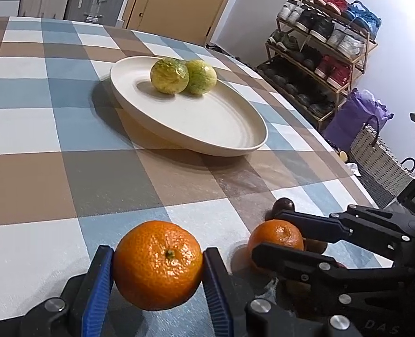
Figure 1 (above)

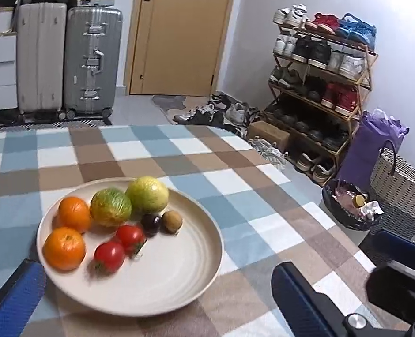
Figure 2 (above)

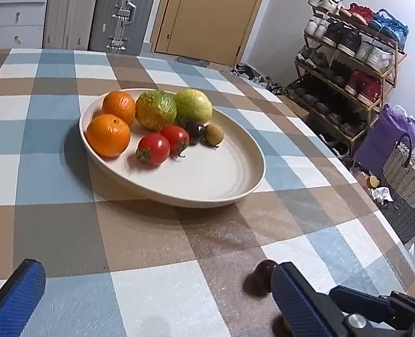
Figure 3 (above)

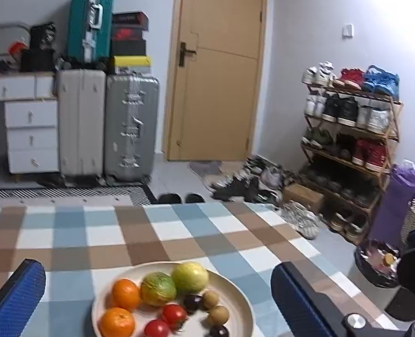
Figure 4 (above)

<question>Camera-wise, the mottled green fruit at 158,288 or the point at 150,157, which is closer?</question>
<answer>The mottled green fruit at 158,288 is closer to the camera.</answer>
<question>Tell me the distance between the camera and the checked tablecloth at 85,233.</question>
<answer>I'd say 45.8cm.</answer>
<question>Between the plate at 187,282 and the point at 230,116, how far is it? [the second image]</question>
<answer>Just about 198.9cm.</answer>
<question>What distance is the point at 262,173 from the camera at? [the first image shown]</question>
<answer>30.3cm, roughly.</answer>
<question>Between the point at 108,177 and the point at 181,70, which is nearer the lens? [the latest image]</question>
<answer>Going with the point at 108,177.</answer>
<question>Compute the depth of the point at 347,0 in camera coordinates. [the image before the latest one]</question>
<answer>Depth: 155.9cm.</answer>
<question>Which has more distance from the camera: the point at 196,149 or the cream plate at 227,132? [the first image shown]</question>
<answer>The cream plate at 227,132.</answer>
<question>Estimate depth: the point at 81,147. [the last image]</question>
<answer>I'd say 160.5cm.</answer>
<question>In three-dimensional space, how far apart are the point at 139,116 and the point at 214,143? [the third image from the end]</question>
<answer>It comes to 142.9cm.</answer>
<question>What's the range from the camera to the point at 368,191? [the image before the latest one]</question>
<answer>Its depth is about 79.4cm.</answer>
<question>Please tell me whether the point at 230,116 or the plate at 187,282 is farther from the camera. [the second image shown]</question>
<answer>The more distant is the point at 230,116.</answer>
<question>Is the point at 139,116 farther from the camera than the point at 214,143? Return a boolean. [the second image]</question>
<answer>True</answer>
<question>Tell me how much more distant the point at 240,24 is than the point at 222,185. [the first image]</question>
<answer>It's 208.8cm deeper.</answer>
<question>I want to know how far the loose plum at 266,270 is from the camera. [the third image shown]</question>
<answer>It's 18.7cm away.</answer>
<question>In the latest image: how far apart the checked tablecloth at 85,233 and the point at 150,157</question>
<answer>Approximately 139.7cm.</answer>
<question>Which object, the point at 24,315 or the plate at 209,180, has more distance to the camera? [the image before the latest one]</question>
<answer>The plate at 209,180 is further.</answer>
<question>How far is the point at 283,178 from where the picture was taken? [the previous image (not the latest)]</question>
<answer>It's 33.8cm away.</answer>
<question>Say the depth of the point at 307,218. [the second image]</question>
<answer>Depth: 42.4cm.</answer>
